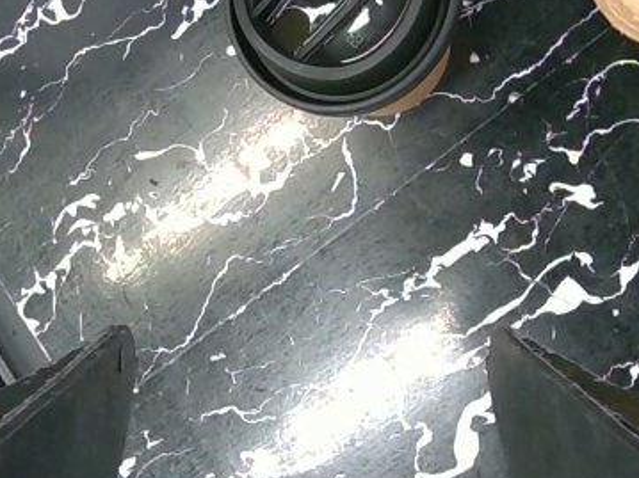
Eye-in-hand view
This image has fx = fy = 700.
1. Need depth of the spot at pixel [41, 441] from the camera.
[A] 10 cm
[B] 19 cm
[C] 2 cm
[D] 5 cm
[A]
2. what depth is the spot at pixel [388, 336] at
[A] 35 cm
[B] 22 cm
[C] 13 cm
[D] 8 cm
[A]
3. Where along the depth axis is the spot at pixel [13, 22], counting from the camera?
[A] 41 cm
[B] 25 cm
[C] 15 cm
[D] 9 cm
[A]
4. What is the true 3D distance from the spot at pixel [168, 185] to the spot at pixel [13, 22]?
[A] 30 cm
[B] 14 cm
[B]
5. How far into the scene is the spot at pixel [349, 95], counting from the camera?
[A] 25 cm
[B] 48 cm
[A]
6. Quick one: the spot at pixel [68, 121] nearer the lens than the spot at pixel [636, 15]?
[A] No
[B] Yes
[A]
